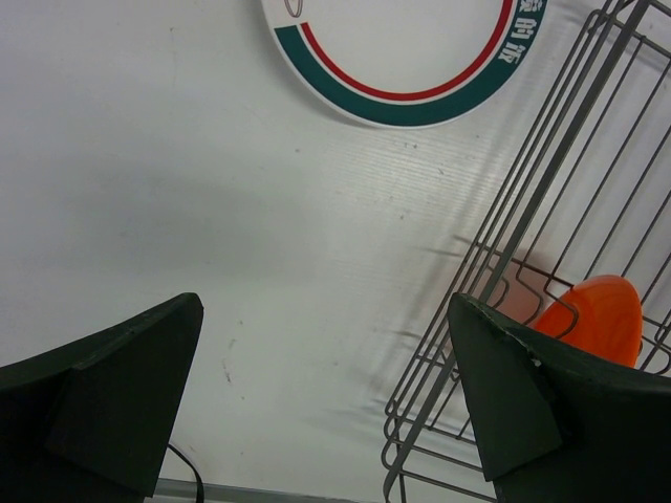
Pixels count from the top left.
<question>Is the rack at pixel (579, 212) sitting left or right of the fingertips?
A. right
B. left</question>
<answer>A</answer>
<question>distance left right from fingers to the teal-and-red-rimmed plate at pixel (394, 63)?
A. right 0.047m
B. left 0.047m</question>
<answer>A</answer>
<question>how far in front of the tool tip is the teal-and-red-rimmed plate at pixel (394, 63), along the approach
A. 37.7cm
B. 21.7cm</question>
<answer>B</answer>
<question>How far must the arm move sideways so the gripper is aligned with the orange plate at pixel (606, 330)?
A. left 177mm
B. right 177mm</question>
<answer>B</answer>
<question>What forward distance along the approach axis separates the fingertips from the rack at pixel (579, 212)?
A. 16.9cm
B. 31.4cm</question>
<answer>A</answer>
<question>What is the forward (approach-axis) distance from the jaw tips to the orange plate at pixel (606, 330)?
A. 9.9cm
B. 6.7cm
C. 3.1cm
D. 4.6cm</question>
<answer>D</answer>
